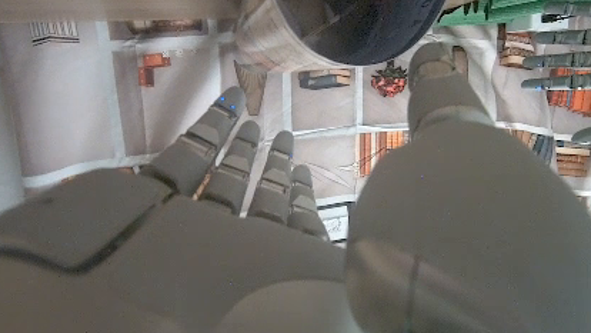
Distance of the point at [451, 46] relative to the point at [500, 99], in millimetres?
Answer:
217
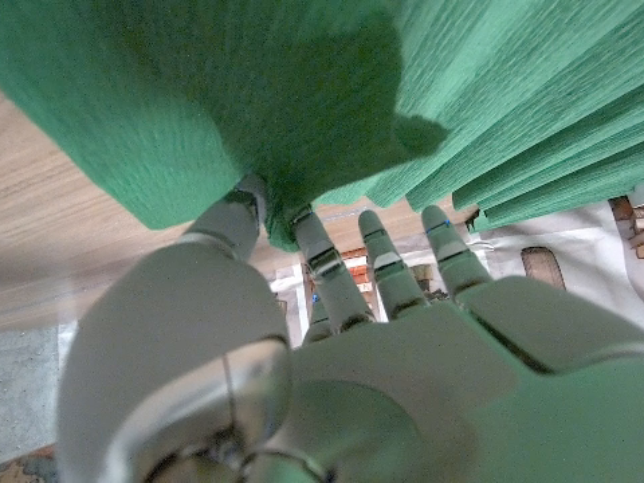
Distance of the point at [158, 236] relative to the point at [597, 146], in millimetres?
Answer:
434
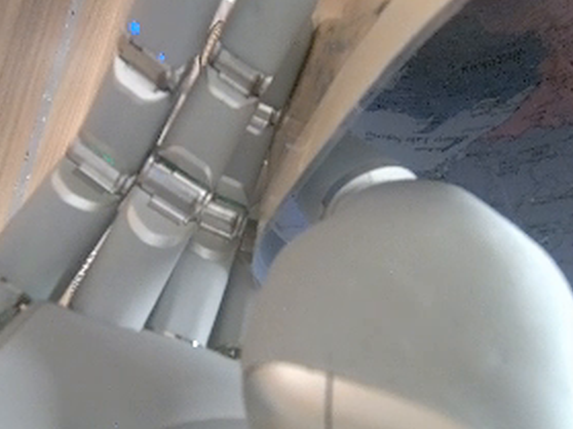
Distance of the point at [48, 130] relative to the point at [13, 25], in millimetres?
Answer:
110
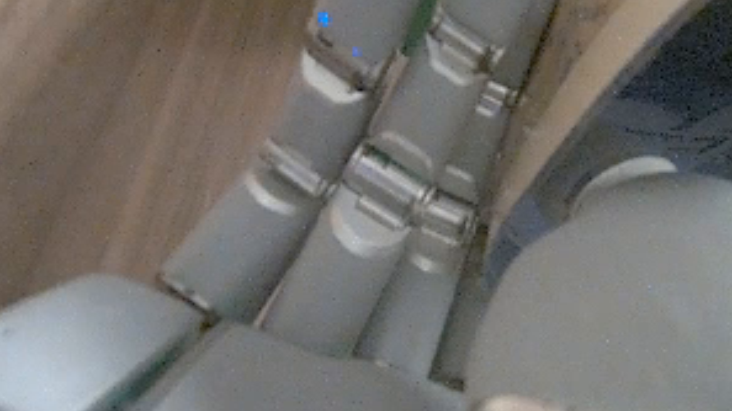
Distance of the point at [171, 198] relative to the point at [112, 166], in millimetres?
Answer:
26
